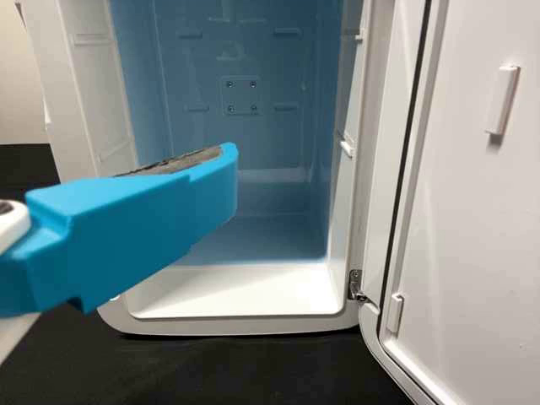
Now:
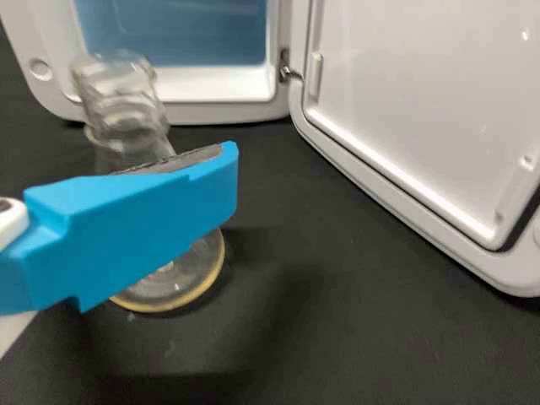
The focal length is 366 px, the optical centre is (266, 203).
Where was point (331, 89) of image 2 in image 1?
[415, 332]
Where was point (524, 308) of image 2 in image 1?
out of view
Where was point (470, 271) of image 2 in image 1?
out of view
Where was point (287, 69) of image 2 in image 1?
[358, 291]
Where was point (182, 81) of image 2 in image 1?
[244, 283]
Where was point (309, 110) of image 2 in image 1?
[386, 342]
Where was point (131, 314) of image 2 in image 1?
out of view
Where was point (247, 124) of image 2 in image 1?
[312, 333]
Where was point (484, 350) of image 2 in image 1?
out of view
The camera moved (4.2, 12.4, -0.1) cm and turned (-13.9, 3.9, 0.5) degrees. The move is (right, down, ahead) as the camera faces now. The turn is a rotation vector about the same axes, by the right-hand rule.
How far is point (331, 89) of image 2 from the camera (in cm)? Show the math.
In image 1: (415, 332)
Lens distortion: small
With the camera's turn undone = (415, 332) rotated by (13.9, -3.9, -0.5) degrees = (380, 235)
Parallax in y = 235 - 89 = 146 px
Pixels from centre = 235 - 203 = 32 px
Depth = (focal length · move down - pixels from centre · move ahead) / parallax = (366 · 12.4 - 32 · (-0.1)) / 146 = (4538.4 - (-3.2)) / 146 = 4541.6 / 146 = 31.1 cm
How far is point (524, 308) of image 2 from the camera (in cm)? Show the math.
In image 1: out of view, so can't triangulate
Depth ≈ 22.8 cm
